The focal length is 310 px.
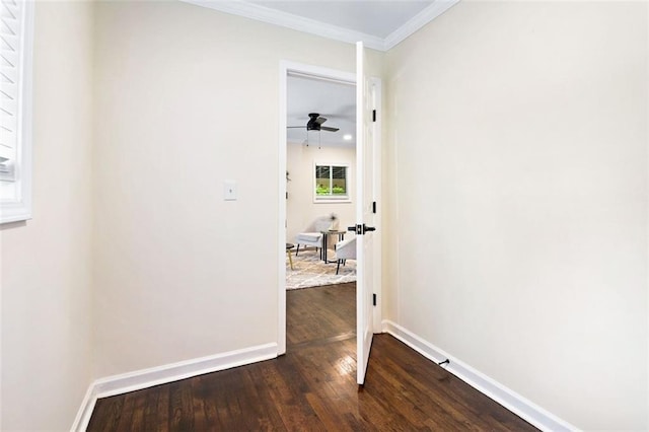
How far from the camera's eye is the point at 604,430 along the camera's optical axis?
52.5 inches

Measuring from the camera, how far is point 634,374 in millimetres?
1247

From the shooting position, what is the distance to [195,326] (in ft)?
6.68

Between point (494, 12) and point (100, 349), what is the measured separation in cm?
296

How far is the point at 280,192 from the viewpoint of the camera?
2260mm

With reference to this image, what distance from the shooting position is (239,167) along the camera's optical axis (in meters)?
2.14

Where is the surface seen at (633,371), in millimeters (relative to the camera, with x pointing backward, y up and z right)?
(-1250, -622, 1235)

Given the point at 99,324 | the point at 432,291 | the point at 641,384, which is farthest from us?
the point at 432,291

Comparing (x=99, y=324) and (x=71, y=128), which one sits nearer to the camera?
(x=71, y=128)

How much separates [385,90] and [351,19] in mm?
619

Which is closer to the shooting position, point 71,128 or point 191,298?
point 71,128

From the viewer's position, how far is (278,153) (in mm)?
2248

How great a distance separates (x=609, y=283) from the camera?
4.30ft

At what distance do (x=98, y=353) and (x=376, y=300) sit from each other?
1.95 metres

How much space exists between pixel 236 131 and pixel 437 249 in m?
1.61

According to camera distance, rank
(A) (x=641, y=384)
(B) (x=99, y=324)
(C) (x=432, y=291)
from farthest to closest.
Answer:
(C) (x=432, y=291)
(B) (x=99, y=324)
(A) (x=641, y=384)

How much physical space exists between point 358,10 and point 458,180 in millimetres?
1366

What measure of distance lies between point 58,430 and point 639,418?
229 cm

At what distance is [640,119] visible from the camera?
121cm

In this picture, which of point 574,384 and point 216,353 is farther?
point 216,353

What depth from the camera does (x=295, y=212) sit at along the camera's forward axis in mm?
7168

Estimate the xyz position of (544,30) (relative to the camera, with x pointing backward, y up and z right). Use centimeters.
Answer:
(-152, 90, 107)

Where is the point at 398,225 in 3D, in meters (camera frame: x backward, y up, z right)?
(-2.58, -0.08, 0.61)
